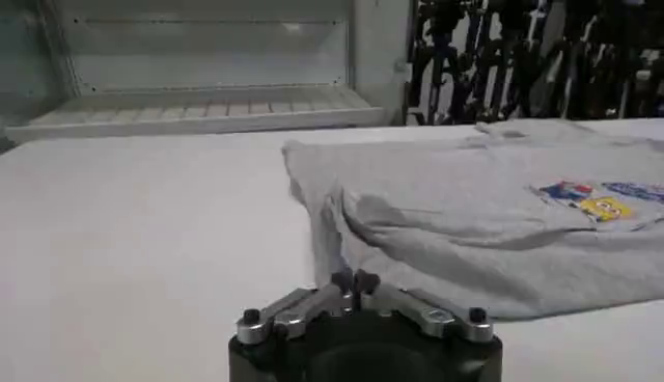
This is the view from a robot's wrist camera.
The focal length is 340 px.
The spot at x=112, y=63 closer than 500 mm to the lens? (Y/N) N
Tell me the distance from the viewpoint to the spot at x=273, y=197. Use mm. 371 mm
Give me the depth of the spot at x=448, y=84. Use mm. 1076 mm
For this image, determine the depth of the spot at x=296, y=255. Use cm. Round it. 28 cm
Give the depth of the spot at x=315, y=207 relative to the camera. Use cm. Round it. 34 cm
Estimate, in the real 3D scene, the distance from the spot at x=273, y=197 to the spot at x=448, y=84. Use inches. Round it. 35 in
